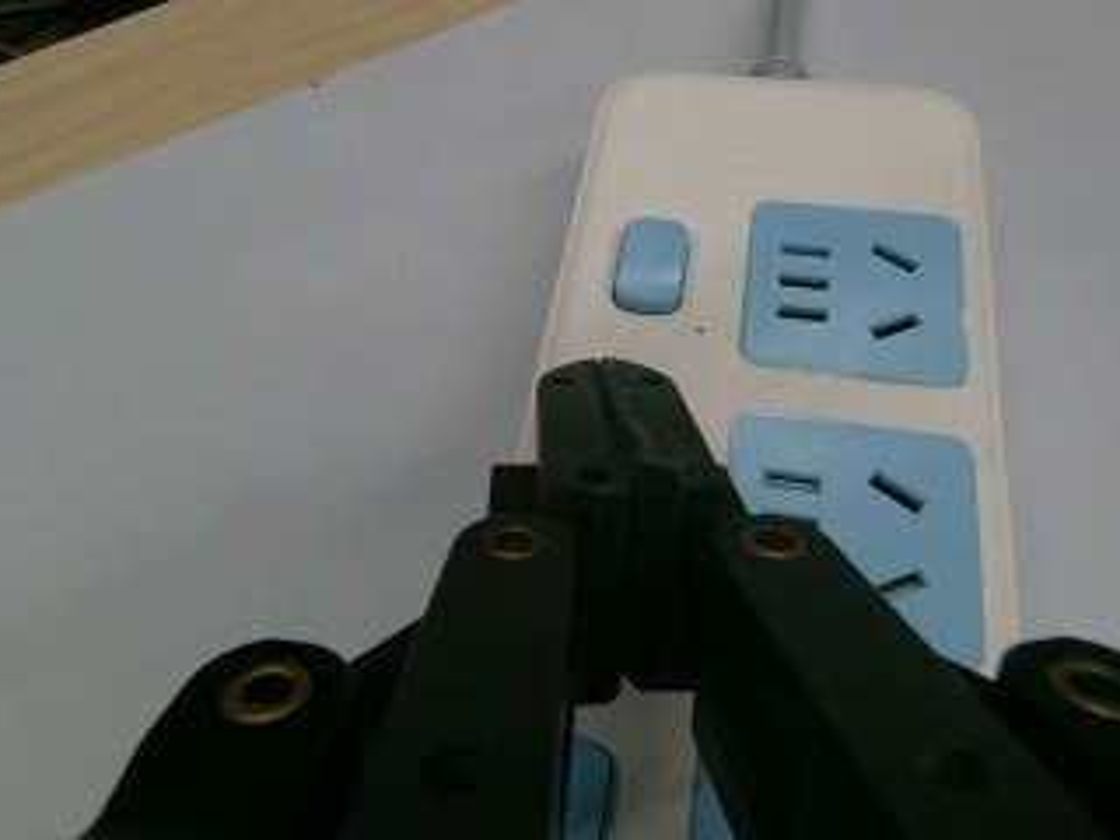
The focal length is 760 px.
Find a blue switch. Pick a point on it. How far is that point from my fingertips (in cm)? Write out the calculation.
Where the fingertips would meet: at (614, 433), depth ≈ 11.2 cm
Blue switch: at (652, 264), depth ≈ 12.9 cm
Ahead = object depth − fingertip depth = 12.9 − 11.2 = 1.7 cm
Right of the fingertips ≈ 0.8 cm
Down from the fingertips ≈ -2.8 cm
Straight-line distance = √(ahead² + right² + down²) = √(1.7² + 0.8² + (-2.8)²) = 3.4 cm
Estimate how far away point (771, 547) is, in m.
0.075
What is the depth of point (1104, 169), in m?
0.167
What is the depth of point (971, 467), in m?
0.108
